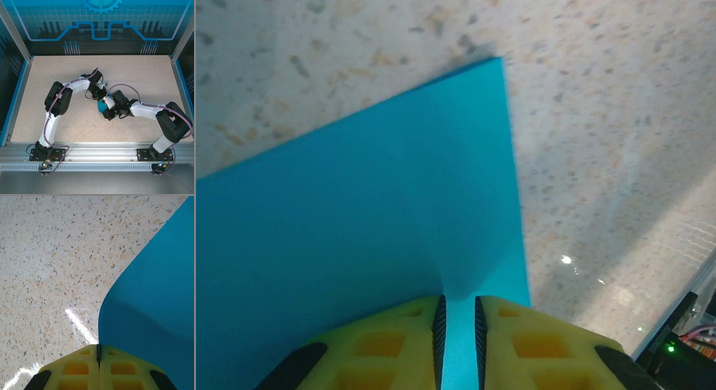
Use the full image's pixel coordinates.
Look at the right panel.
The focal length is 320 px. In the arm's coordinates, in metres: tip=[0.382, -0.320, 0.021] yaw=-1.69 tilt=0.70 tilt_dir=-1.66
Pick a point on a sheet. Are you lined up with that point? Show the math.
Sheet: at (359, 211)
Going straight down, the gripper lands at: (447, 299)
Offset right in the picture ≈ -0.022 m
Offset up in the picture ≈ 0.039 m
Picture right, in the arm's axes = (cos(yaw), sin(yaw)) = (cos(-1.69), sin(-1.69)) = (-0.119, -0.993)
Picture up, in the arm's axes = (-sin(yaw), cos(yaw)) = (0.993, -0.119)
Move = offset right × picture right + offset up × picture up = -0.022 × (-0.119, -0.993) + 0.039 × (0.993, -0.119) = (0.041, 0.017) m
Goal = tip + move = (0.382, -0.320) + (0.041, 0.017) = (0.423, -0.303) m
Distance to move = √(0.041² + 0.017²) = 0.044 m
Lined up (within 0.02 m)? 0.044 ≥ 0.02, so no
